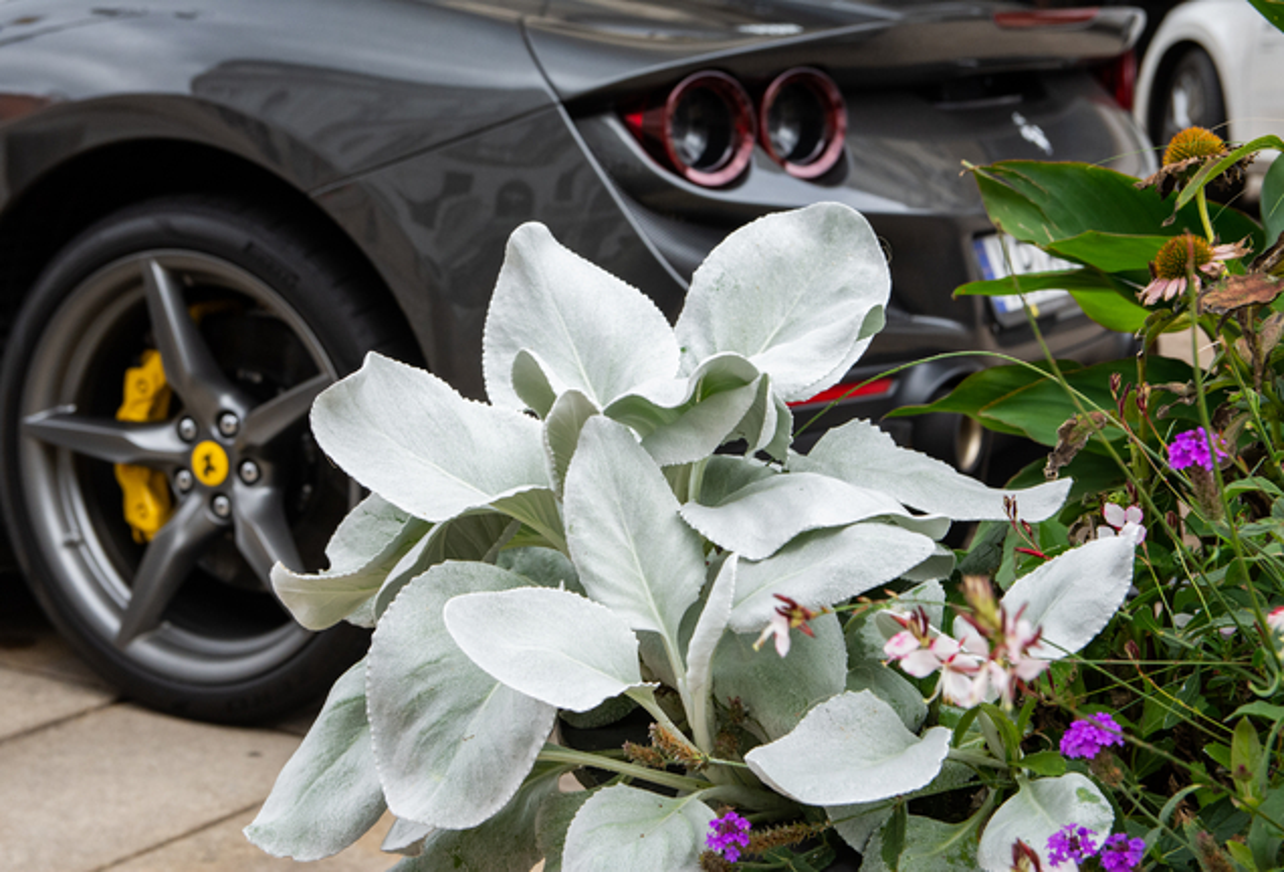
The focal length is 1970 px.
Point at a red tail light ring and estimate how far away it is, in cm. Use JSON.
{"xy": [699, 128], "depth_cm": 257.9}
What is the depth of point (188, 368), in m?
2.781
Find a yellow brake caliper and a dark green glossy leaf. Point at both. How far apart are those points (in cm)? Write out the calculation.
Yellow brake caliper: at (142, 477), depth ~ 296.7 cm
Dark green glossy leaf: at (1089, 204), depth ~ 174.3 cm
Difference in the image plane ~ 117.8 cm
Depth difference = 296.7 - 174.3 = 122.4 cm
Total distance = sqrt(difference in the image plane**2 + depth difference**2) = sqrt(117.8**2 + 122.4**2) = 169.9 cm
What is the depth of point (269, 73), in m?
2.624
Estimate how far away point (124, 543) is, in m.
3.010
